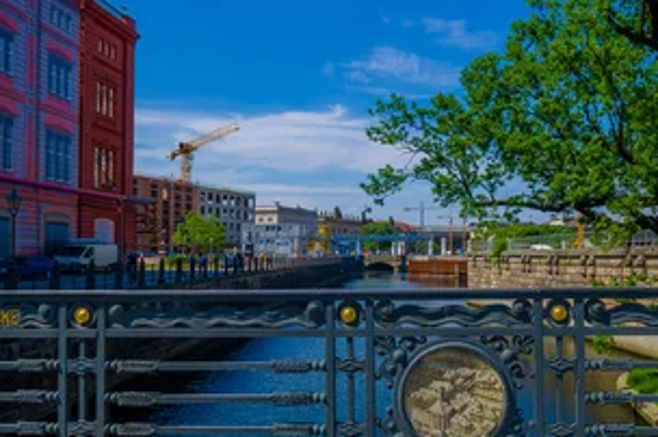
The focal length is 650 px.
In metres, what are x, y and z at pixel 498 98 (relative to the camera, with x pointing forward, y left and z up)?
(9.28, -2.49, 1.74)

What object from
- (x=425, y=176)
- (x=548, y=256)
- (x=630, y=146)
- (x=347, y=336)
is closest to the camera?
(x=347, y=336)

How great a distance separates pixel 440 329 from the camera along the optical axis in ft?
12.2

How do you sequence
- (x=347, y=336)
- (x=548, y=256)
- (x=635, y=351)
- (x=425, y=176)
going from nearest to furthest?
(x=347, y=336) < (x=425, y=176) < (x=635, y=351) < (x=548, y=256)

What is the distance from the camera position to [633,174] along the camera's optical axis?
25.8 feet

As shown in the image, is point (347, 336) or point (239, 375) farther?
point (239, 375)

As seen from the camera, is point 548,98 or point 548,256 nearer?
point 548,98

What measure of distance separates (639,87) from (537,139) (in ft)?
4.81

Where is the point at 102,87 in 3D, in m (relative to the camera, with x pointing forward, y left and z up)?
(44.05, 13.97, 8.21)

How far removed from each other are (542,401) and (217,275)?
111 feet

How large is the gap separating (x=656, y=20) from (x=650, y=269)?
14592 mm

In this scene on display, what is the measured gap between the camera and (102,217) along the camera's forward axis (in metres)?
42.7

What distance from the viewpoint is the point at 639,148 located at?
7783 millimetres

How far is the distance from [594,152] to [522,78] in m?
1.51

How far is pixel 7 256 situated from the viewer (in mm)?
32923

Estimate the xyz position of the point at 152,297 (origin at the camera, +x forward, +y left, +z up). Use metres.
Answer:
(3.96, 1.00, -0.46)

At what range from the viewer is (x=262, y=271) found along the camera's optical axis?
4838 cm

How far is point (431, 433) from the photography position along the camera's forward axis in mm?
3651

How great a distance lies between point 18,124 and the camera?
3485cm

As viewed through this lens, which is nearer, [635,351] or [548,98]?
[548,98]

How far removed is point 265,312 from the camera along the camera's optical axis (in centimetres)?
411

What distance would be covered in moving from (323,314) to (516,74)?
6.15 meters

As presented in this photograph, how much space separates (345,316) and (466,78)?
21.7ft
